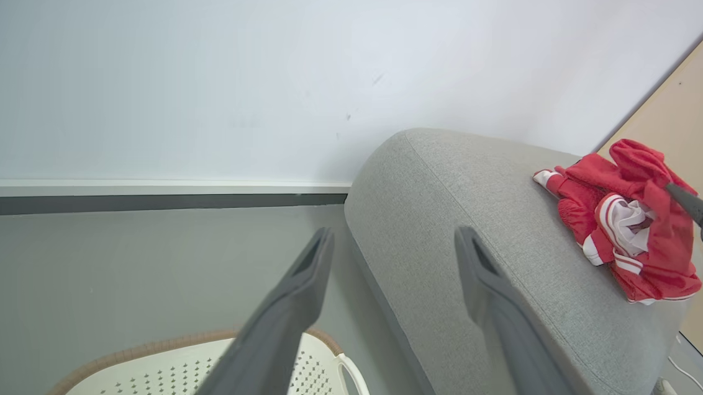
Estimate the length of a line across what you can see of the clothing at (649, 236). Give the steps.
Actual size ~ 23.8 cm
Edges: (593, 154), (689, 296)
Size in pixels = sqrt((689 - 593)**2 + (296 - 154)**2) = 171 px
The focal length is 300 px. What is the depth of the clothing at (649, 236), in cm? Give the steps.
Distance = focal length * actual size / size in pixels = 300 * 23.8 / 171 = 41.8 cm
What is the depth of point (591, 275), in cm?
41.3
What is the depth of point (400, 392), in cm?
55.0
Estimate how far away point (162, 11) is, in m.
0.37
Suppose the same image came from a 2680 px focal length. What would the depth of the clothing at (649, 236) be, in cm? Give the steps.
Distance = focal length * actual size / size in pixels = 2680 * 23.8 / 171 = 373.0 cm
